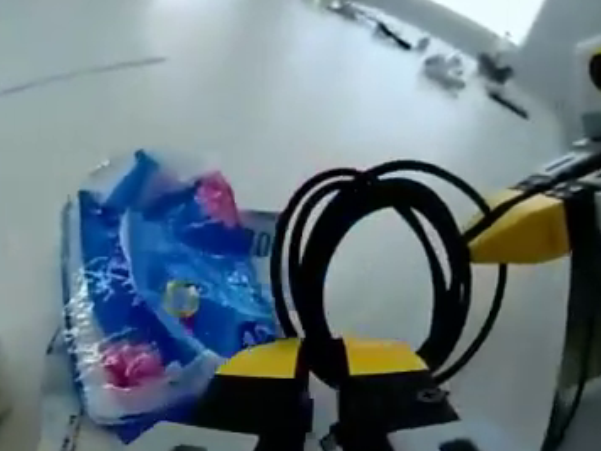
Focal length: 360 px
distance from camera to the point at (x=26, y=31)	14.8 inches
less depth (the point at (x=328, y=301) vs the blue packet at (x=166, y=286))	the blue packet at (x=166, y=286)
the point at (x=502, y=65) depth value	46.3 inches
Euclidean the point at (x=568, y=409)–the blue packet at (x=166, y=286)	11.5 inches
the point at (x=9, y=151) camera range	8.7 inches
